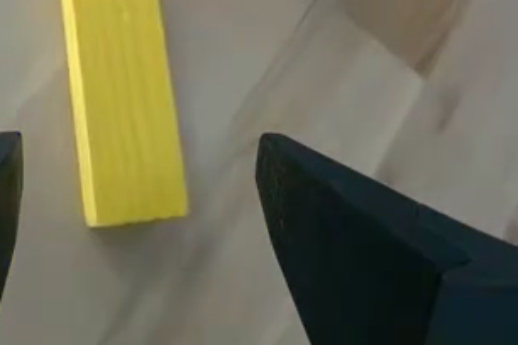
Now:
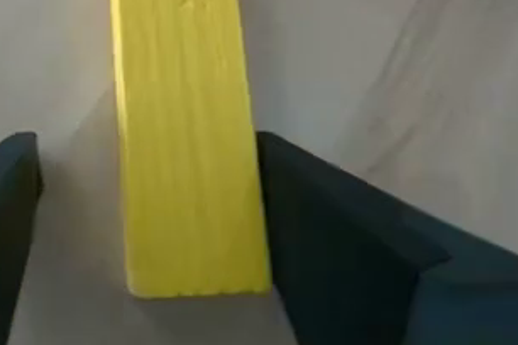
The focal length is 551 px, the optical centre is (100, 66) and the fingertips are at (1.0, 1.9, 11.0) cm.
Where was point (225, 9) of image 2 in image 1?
[152, 21]
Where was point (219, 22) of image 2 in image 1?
[148, 30]
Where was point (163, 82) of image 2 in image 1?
[109, 72]
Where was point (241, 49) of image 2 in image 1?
[164, 53]
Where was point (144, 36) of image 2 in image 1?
[94, 35]
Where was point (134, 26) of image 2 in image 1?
[86, 26]
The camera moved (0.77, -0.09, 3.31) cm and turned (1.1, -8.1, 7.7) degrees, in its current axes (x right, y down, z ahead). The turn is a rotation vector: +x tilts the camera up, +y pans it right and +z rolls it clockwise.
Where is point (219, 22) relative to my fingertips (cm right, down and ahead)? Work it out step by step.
Same point in image 1: (148, 30)
Lens distortion: small
Without the rotation = (148, 30) rotated by (-1.1, 8.1, -7.7) degrees = (223, 28)
Shift in y = 28 − 22 = 6 px, too small to triangulate
Estimated depth ≈ 9.5 cm
Right of the camera = (x − centre x) × depth ÷ focal length = (219 − 100) × 9.5 ÷ 551 = 2.1 cm
Down from the camera = (y − centre y) × depth ÷ focal length = (22 − 66) × 9.5 ÷ 551 = -0.8 cm
From the fingertips = (right, down, depth) − fingertips = (2.1, -0.8, 9.5) − (1.0, 1.9, 11.0) = (1.1, -2.7, -1.5) cm
Between the fingers? no
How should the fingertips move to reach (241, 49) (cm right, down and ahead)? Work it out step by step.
Same point in image 1: (164, 53)
Lens distortion: small
Without the rotation = (164, 53) rotated by (-1.1, 8.1, -7.7) degrees = (243, 49)
Shift in x = 243 − 241 = 2 px, too small to triangulate
Estimated depth ≈ 9.4 cm
Right of the camera = (x − centre x) × depth ÷ focal length = (241 − 100) × 9.4 ÷ 551 = 2.4 cm
Down from the camera = (y − centre y) × depth ÷ focal length = (49 − 66) × 9.4 ÷ 551 = -0.3 cm
From the fingertips = (right, down, depth) − fingertips = (2.4, -0.3, 9.4) − (1.0, 1.9, 11.0) = (1.4, -2.2, -1.6) cm
Between the fingers? no
